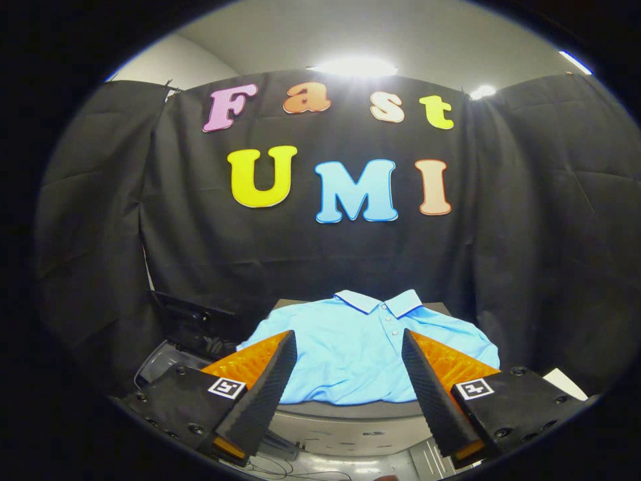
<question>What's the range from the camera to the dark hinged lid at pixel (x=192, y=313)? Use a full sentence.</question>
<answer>From the look of it, the dark hinged lid at pixel (x=192, y=313) is 407 millimeters from the camera.</answer>
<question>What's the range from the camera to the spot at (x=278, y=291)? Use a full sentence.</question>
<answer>From the look of it, the spot at (x=278, y=291) is 971 millimeters from the camera.</answer>
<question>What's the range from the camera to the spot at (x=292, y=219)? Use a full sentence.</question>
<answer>From the look of it, the spot at (x=292, y=219) is 928 millimeters from the camera.</answer>
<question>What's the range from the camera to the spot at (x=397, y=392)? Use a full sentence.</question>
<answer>From the look of it, the spot at (x=397, y=392) is 169 millimeters from the camera.</answer>
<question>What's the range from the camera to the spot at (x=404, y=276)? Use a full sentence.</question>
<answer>From the look of it, the spot at (x=404, y=276) is 922 millimeters from the camera.</answer>
